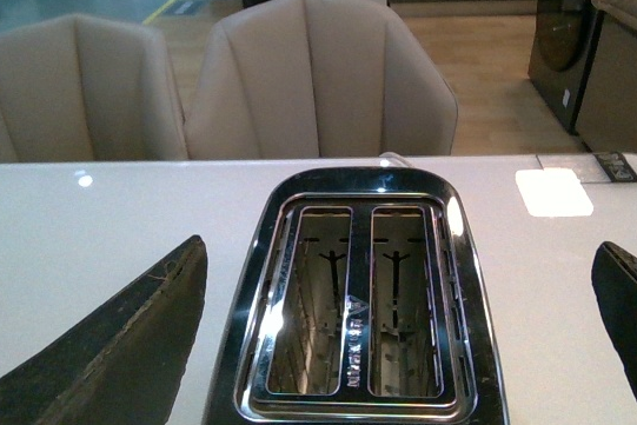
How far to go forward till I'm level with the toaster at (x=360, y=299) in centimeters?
12.0 cm.
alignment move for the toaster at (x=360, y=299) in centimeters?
0.8 cm left, then 14.6 cm down.
